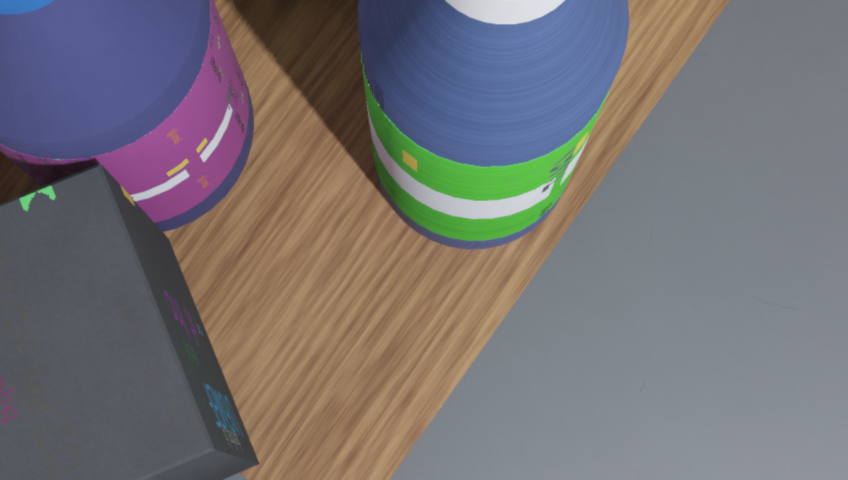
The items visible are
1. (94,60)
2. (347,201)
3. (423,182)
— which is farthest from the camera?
(347,201)

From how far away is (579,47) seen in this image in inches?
11.85

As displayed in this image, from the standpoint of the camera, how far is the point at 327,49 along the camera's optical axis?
0.45 meters

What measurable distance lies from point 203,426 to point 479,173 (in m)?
0.08

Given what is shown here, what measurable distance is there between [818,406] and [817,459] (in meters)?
0.01

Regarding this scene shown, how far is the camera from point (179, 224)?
1.431ft

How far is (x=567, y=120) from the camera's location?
316 millimetres

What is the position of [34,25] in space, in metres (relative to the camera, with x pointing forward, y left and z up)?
(0.306, 0.076, 0.042)

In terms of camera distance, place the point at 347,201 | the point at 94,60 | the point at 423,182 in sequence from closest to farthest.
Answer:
the point at 94,60, the point at 423,182, the point at 347,201

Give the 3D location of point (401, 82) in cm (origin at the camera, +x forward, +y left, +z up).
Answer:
(31.2, 0.4, 3.1)

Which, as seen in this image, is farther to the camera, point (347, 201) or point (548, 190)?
point (347, 201)

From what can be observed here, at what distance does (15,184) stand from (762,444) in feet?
0.72

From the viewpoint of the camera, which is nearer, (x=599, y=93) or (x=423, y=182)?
(x=599, y=93)

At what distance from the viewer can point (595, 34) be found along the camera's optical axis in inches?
11.97

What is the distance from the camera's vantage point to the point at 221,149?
40.5 centimetres

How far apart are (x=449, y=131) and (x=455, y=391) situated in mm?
135

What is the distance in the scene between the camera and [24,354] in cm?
33.6

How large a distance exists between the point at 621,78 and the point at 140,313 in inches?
6.79

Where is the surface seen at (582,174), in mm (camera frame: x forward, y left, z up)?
(443, -45, 18)

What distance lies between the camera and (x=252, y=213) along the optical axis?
44.0 cm

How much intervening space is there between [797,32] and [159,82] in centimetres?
20.5

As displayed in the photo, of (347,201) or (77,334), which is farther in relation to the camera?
(347,201)

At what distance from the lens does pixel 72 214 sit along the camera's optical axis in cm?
34.1
